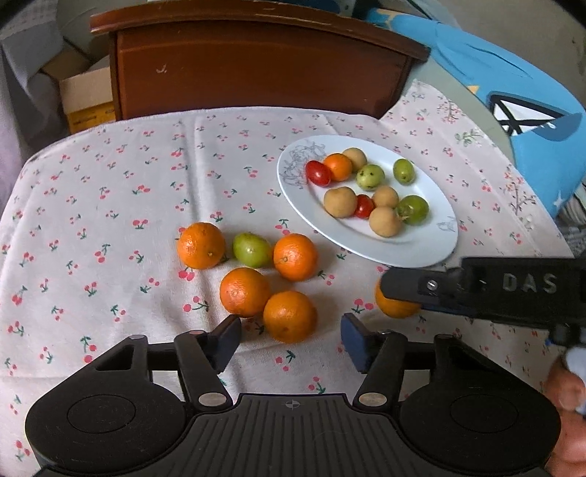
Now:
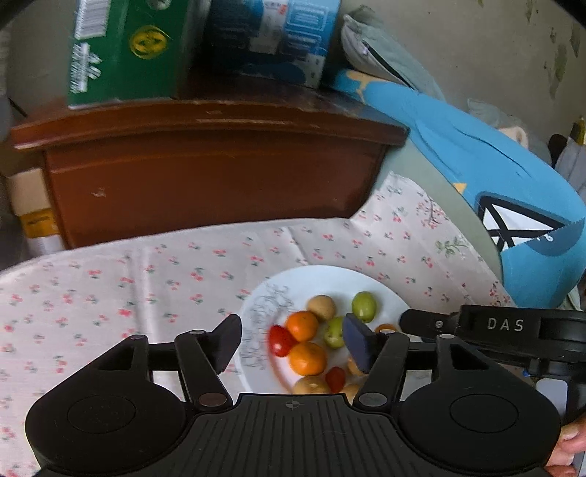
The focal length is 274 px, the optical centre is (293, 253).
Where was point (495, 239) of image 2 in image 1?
[505, 127]
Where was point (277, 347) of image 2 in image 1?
[316, 174]
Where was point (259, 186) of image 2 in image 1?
[301, 77]
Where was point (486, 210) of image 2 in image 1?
[496, 105]
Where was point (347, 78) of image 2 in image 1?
[377, 13]
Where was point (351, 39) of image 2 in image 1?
out of view
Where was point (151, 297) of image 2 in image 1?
[202, 145]
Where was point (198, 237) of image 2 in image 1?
[245, 112]
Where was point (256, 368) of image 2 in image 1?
[295, 187]
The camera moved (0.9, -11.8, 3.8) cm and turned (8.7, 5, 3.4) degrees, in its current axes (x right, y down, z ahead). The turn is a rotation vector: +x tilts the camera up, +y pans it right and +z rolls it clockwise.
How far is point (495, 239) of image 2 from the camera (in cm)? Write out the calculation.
Same point in image 1: (505, 127)
Lens distortion: too large to triangulate
Estimated depth ≈ 24.7 cm
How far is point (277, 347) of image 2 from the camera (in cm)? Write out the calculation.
Same point in image 1: (316, 174)
Lens distortion: small
Without the rotation = (316, 174) rotated by (-8.7, -5, -3.4) degrees = (288, 217)
Parallax in y = 217 − 347 = -130 px
Pixels from centre = 217 − 253 = -36 px
Depth = (focal length × move down − pixels from centre × move ahead) / parallax = (274 × (-11.8) − (-36) × 3.8) / (-130) = (-3233.2 − (-136.8)) / (-130) = -3096.4 / (-130) = 23.8 cm
